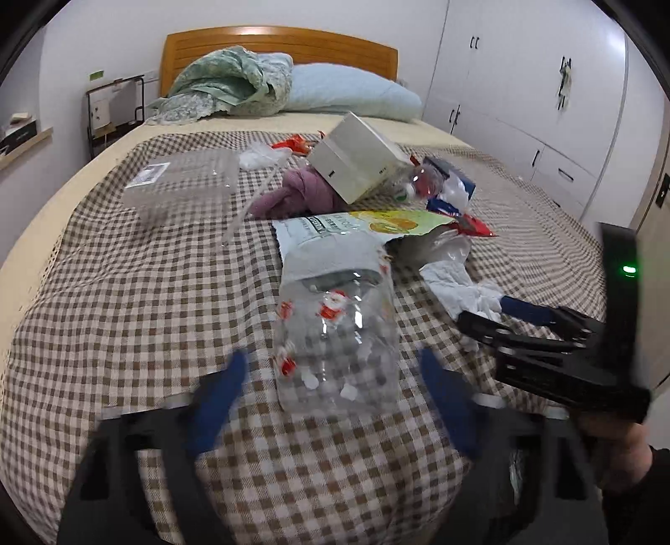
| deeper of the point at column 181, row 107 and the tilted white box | the point at column 181, row 107 |
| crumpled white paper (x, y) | column 452, row 281 |
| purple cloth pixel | column 301, row 193 |
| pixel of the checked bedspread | column 124, row 293 |
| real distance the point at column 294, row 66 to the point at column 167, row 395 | 1480 mm |
